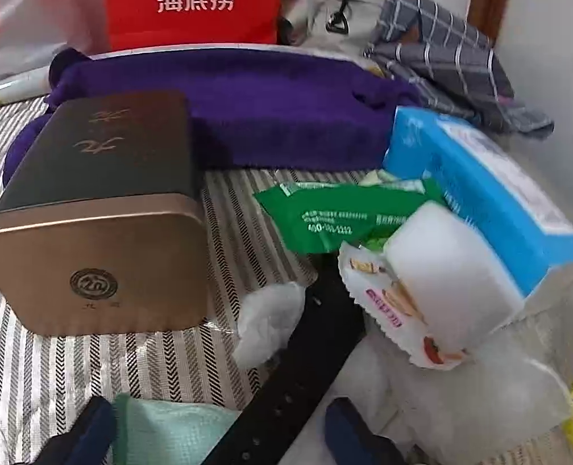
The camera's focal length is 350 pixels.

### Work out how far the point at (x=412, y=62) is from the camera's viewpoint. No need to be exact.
Close to 40 centimetres.

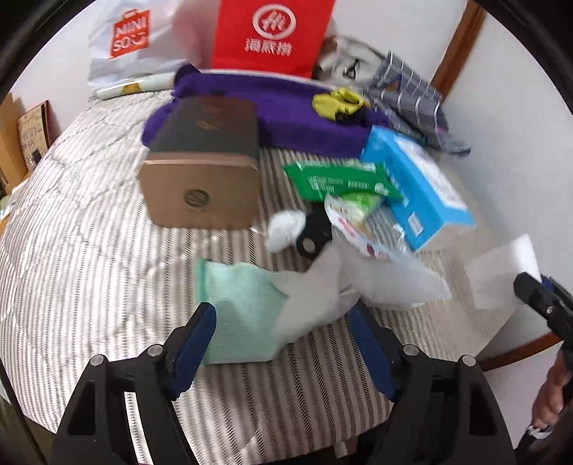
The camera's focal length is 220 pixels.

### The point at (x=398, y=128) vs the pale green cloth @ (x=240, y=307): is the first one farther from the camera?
Yes

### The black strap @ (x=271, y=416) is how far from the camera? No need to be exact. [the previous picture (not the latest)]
Maybe 10 centimetres.

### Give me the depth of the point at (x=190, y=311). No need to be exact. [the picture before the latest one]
13 centimetres.

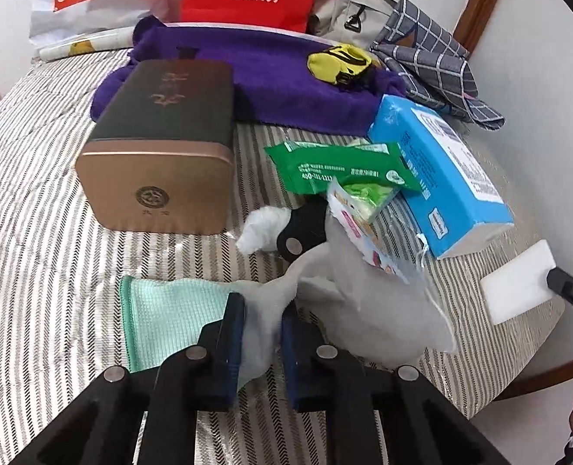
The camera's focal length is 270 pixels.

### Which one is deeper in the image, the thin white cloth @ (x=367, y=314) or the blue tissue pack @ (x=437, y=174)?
The blue tissue pack is further.

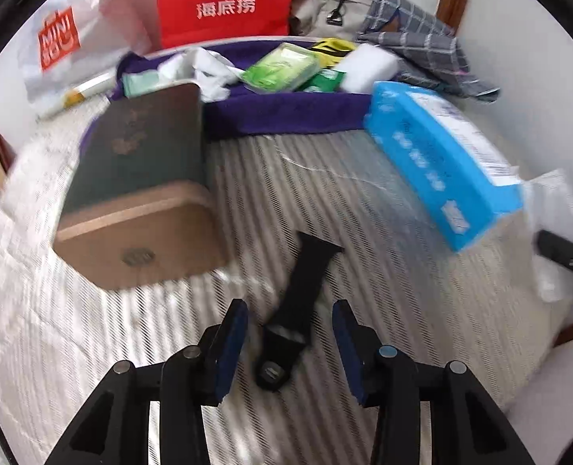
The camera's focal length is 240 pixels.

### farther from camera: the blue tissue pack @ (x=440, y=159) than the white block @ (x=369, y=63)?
No

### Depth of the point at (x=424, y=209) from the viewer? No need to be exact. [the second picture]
Close to 18 centimetres.

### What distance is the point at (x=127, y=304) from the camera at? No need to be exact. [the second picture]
It's 12 centimetres away.

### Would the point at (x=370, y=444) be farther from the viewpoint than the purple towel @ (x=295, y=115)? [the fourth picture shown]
No

